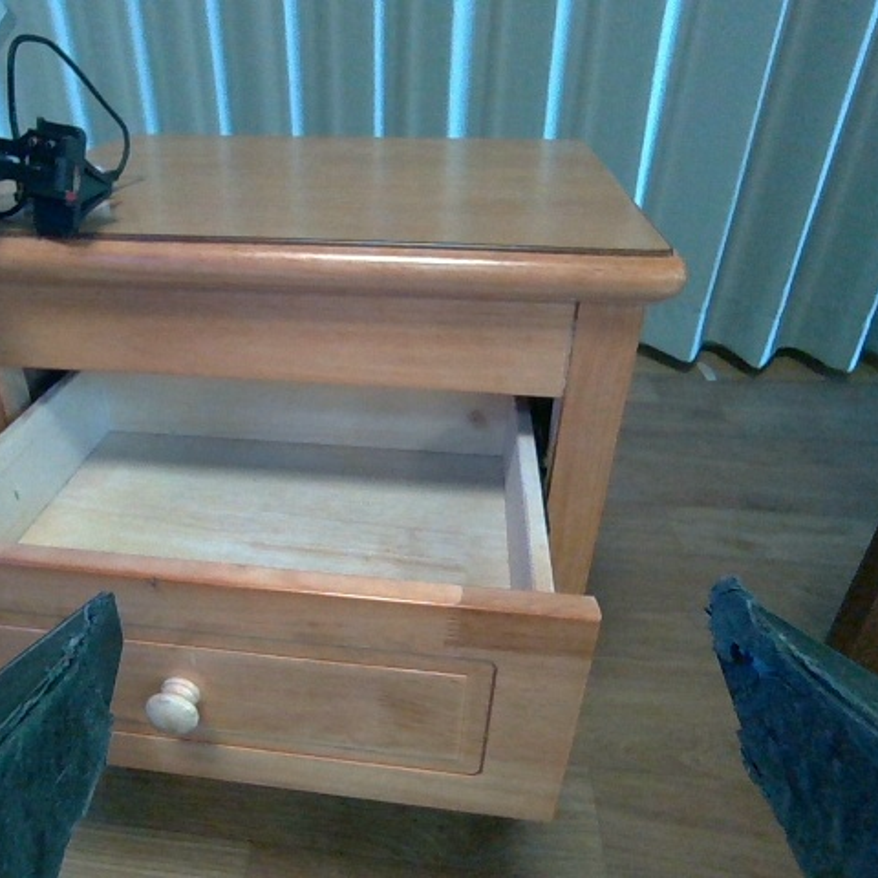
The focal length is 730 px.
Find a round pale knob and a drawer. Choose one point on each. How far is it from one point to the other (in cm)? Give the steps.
Round pale knob: at (171, 708), depth ≈ 32.8 cm
Drawer: at (321, 556), depth ≈ 48.4 cm
Gap across the image ≈ 7.7 cm
Depth gap = 48.4 − 32.8 = 15.6 cm
Distance = √(gap across the image² + depth gap²) = √(7.7² + 15.6²) = 17.4 cm
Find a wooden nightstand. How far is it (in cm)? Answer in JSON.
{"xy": [313, 333], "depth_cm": 43.8}
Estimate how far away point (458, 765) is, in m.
0.345
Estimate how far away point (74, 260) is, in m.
0.426
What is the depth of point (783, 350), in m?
1.395
